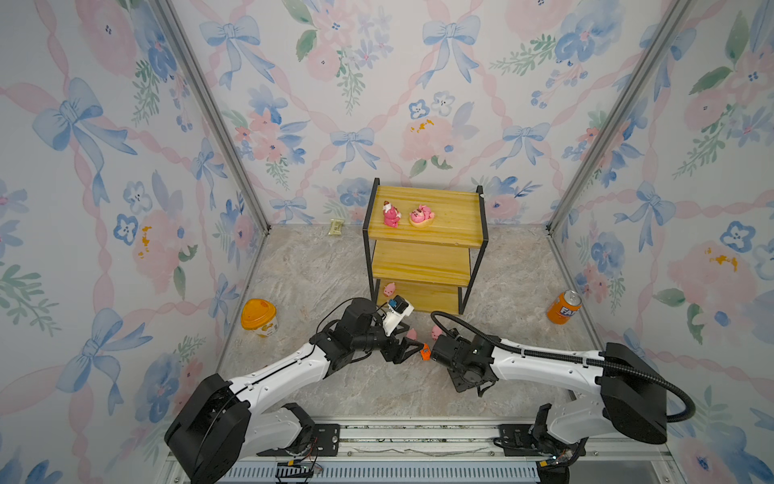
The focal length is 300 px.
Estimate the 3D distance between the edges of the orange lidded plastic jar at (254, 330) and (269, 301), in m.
0.089
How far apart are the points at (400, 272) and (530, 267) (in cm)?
53.6
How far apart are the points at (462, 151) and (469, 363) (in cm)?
69.8
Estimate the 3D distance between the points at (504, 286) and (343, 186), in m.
0.682
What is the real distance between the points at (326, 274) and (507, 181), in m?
0.740
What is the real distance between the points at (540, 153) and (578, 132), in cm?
11.7
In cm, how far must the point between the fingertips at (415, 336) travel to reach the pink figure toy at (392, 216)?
31.7
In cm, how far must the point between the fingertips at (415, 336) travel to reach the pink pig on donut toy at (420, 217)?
30.7
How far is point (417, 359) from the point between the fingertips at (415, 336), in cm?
14.5
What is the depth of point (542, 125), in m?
0.934
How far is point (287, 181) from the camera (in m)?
1.101
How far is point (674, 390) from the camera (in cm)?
40.5
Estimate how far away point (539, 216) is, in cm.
122.8
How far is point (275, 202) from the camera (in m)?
1.170
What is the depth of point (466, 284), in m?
0.841
